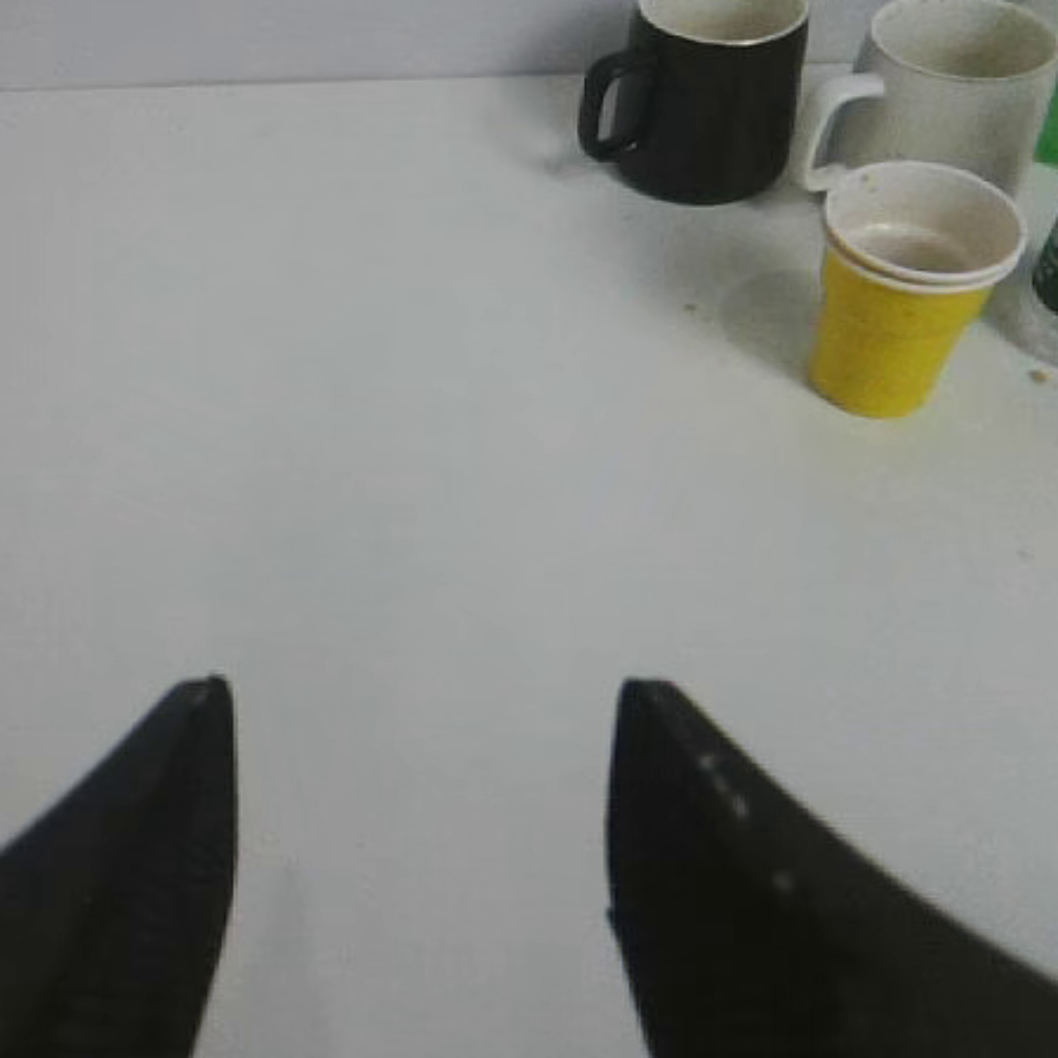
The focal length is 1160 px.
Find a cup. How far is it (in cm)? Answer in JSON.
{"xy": [906, 286], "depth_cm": 42.6}
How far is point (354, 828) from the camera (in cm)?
36.6
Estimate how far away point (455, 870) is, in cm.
35.5
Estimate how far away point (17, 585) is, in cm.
43.7
